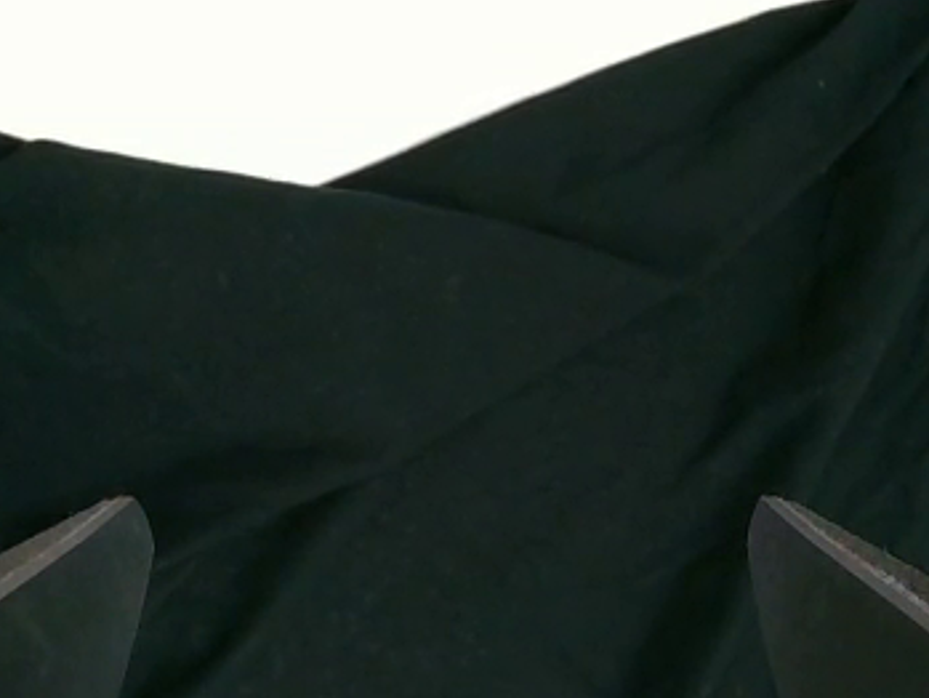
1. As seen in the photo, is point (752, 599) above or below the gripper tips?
below
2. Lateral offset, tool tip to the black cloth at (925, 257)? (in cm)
right: 17.7 cm
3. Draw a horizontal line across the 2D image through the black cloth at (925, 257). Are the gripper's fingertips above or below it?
below
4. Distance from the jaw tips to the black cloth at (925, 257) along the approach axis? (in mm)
around 206 mm
